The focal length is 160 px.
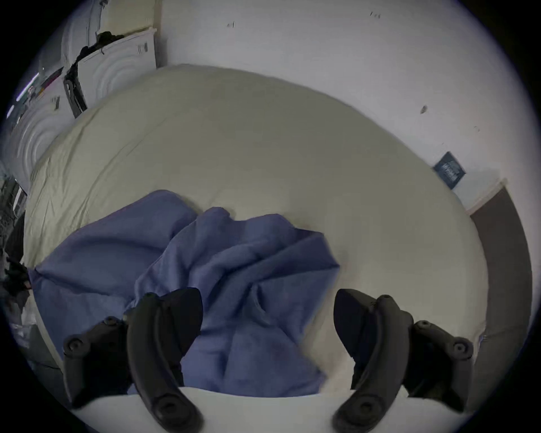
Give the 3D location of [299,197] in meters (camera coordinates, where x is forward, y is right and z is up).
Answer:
(0.199, 0.036, 0.024)

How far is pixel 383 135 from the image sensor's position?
0.420 m

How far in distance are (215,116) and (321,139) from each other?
212 mm

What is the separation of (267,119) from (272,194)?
0.187 m

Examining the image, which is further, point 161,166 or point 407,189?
point 407,189

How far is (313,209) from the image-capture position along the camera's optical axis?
0.640ft

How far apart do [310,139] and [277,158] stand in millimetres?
99

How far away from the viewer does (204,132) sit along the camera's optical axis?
22.9cm

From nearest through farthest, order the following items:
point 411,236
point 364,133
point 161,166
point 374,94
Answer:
point 161,166
point 411,236
point 364,133
point 374,94

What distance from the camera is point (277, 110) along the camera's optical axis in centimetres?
31.1

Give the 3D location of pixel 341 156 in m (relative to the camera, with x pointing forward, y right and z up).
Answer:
(0.264, 0.131, 0.112)

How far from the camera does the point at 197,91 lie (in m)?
0.321

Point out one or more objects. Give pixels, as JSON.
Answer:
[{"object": "shirt", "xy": [234, 263]}]

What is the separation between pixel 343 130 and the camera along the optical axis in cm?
33.1

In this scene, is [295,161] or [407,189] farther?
[407,189]

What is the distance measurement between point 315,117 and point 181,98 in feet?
1.128

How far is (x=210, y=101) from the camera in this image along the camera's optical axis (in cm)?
29.4

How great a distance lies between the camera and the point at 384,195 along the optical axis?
23.8 cm
